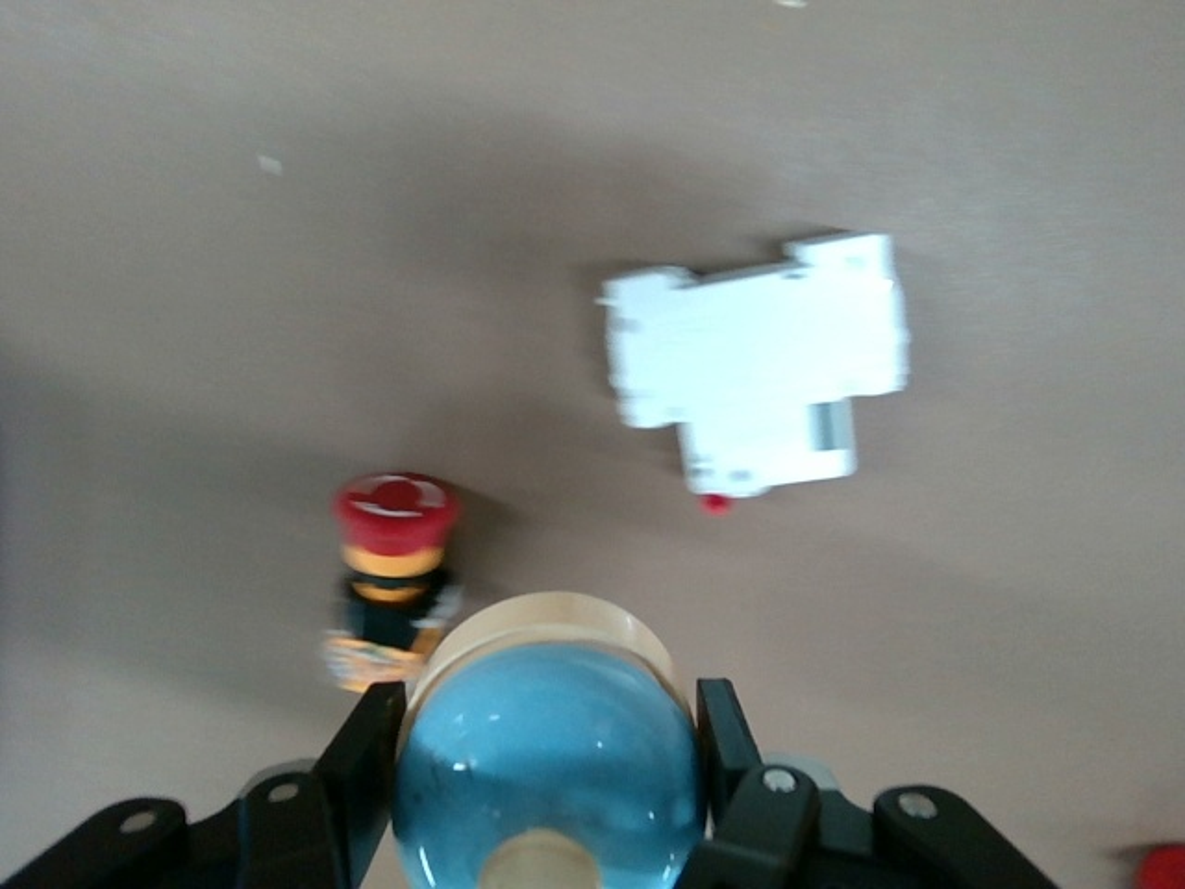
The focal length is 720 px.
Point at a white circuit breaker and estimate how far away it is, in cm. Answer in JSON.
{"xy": [750, 360], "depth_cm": 19.7}
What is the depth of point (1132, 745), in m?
0.256
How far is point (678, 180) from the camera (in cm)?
21.7
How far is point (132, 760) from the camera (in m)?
0.323
